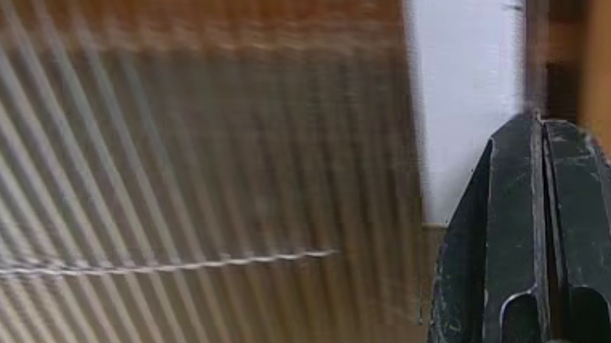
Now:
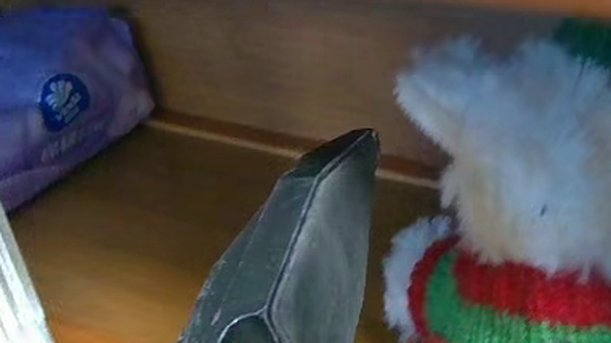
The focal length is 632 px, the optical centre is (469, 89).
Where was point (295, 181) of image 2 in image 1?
on the gripper
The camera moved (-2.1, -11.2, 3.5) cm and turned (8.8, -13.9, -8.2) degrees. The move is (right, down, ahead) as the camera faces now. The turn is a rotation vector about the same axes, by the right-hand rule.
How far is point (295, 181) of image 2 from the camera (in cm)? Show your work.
Match in image 1: it moves with the camera, so can't triangulate
Estimated depth: about 9.1 cm
